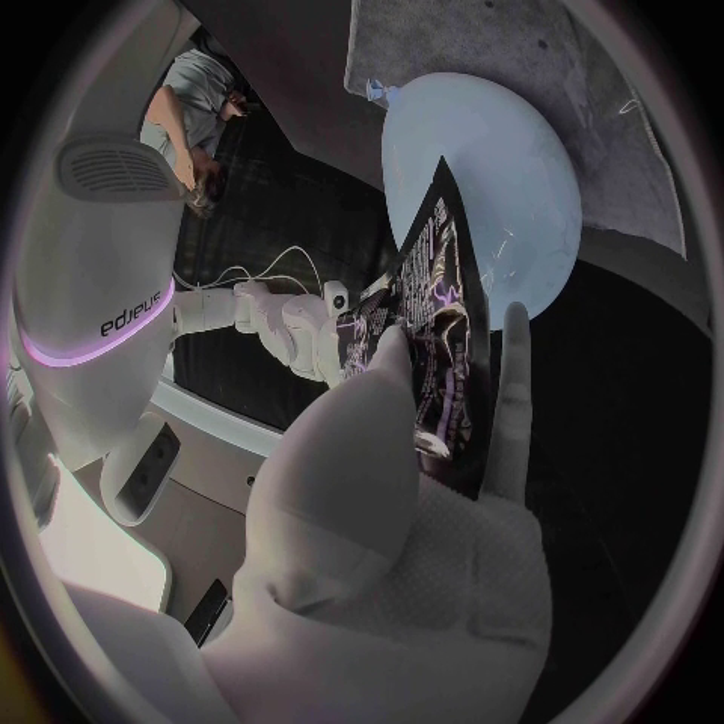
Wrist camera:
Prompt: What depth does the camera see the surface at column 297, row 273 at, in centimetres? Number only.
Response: 109.3

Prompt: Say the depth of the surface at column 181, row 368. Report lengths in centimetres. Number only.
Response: 136.4

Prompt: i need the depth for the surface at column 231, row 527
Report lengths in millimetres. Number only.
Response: 999

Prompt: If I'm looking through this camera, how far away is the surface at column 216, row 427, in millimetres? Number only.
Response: 1427

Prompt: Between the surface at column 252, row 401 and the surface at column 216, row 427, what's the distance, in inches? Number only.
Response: 16.3

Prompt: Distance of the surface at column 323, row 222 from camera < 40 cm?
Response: No

